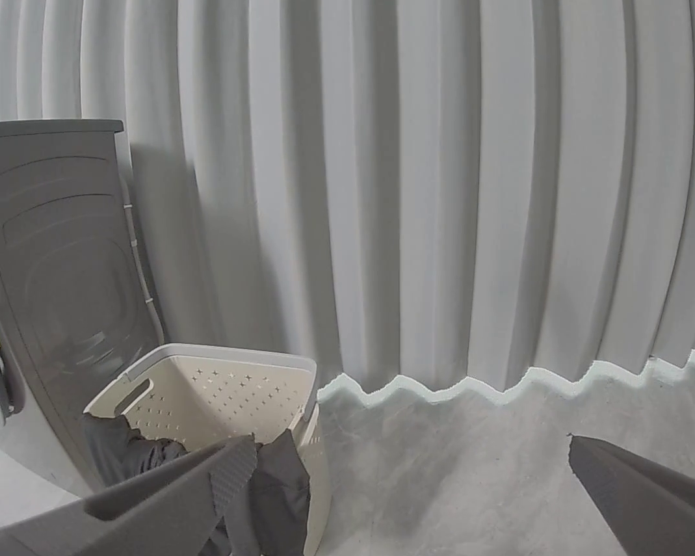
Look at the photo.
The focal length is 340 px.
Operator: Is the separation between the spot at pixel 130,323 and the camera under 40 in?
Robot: yes
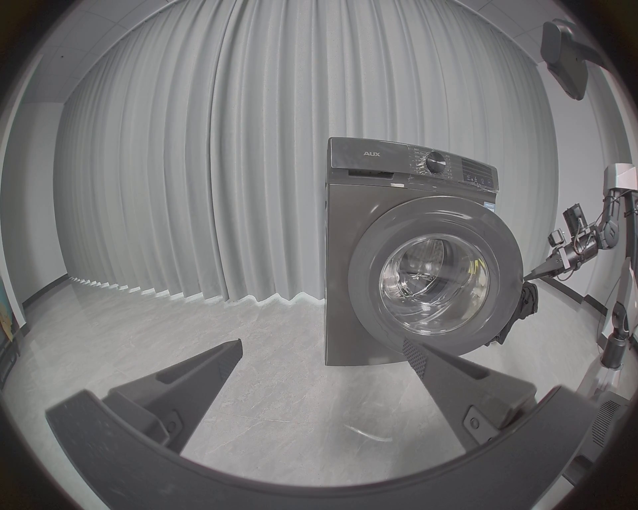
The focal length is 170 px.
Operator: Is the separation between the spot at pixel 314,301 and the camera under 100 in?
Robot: yes
